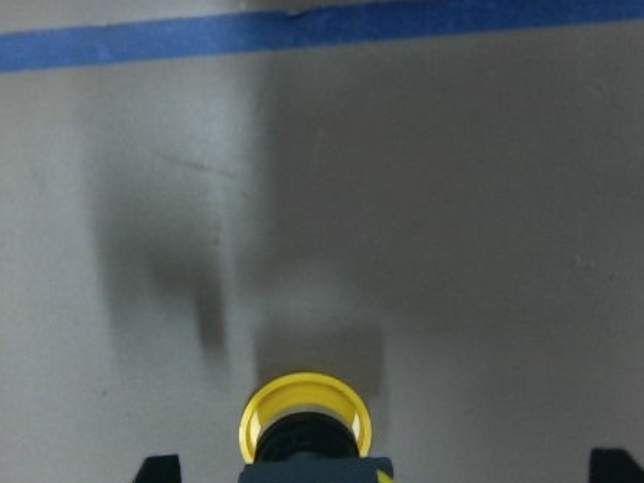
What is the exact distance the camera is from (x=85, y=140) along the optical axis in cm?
18.0

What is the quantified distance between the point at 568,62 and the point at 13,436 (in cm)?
19.2

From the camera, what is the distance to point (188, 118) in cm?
18.0

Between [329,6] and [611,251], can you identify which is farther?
[611,251]

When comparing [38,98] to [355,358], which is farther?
[355,358]

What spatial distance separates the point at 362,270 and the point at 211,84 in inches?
2.63

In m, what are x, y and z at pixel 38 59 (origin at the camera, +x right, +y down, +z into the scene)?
(-0.074, -0.047, 0.174)

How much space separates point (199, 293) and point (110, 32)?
0.245 ft

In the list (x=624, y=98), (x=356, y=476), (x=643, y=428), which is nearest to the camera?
(x=356, y=476)

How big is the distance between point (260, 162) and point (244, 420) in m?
0.077

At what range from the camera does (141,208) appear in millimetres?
186

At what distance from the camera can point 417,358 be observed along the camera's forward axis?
20.1 cm

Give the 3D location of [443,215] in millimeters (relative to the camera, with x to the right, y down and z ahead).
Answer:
(34, -7, 190)

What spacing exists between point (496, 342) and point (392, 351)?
31 mm

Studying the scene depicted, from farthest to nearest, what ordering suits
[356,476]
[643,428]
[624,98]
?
[643,428]
[624,98]
[356,476]

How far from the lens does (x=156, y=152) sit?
0.182 metres

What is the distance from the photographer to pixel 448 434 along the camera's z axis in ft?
0.680

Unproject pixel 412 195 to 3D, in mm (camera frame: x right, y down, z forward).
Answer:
(26, -13, 188)

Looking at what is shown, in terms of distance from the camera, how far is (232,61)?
0.581 feet

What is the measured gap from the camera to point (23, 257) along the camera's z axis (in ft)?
0.615

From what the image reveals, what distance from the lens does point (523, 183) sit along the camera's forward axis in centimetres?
18.9

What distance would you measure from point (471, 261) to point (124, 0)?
119 millimetres
